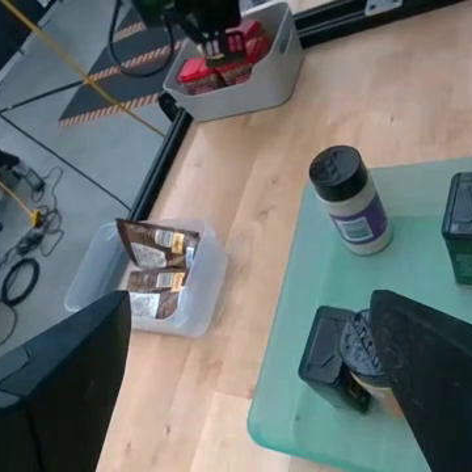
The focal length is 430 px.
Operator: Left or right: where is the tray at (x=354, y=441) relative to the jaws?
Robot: right
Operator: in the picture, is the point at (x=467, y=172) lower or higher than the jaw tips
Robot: higher
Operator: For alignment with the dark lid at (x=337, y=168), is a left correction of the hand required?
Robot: no
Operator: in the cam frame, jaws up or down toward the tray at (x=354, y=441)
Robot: down
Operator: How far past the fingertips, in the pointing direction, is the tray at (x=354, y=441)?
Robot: 16.5 centimetres
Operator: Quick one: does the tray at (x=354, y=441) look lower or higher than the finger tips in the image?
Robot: lower
